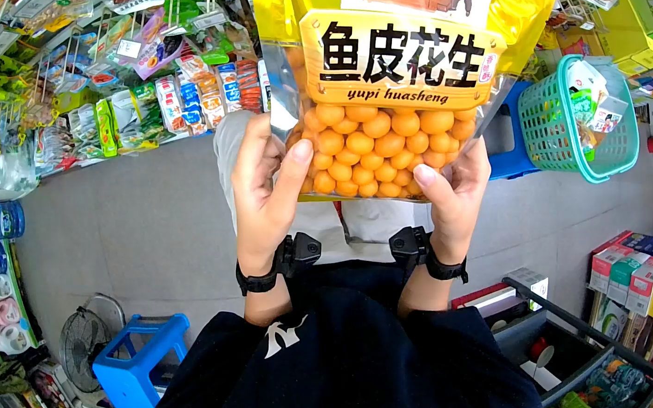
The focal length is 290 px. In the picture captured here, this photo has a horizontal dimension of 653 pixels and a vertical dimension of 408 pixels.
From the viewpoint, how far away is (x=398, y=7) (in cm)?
10.6

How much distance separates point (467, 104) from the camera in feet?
0.480

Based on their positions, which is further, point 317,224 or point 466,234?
point 317,224

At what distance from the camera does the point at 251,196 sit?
20.4 centimetres

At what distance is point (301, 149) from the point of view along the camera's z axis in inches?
7.24

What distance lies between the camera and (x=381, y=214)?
0.553m

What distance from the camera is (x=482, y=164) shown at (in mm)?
204

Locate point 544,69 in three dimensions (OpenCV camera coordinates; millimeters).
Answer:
(877, -524, 800)

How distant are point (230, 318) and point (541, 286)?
129.1cm

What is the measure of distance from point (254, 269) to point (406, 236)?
165 mm

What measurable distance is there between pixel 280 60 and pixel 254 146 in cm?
6.4

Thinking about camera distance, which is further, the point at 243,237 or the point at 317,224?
the point at 317,224

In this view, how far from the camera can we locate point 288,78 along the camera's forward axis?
0.491 feet

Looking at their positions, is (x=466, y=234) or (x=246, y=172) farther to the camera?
(x=466, y=234)

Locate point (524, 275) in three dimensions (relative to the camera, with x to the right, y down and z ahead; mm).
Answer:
(992, 372, 1152)

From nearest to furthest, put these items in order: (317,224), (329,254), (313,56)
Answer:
1. (313,56)
2. (329,254)
3. (317,224)

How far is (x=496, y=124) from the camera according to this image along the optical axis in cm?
104.7

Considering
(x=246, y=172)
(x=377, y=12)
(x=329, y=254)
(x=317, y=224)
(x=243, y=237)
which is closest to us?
(x=377, y=12)

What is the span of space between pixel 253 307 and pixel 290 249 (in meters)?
0.122

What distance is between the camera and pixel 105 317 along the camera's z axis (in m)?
1.188

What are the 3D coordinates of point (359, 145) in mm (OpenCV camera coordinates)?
(20, -36, 176)

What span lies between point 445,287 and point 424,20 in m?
0.325

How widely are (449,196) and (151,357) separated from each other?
4.121 feet
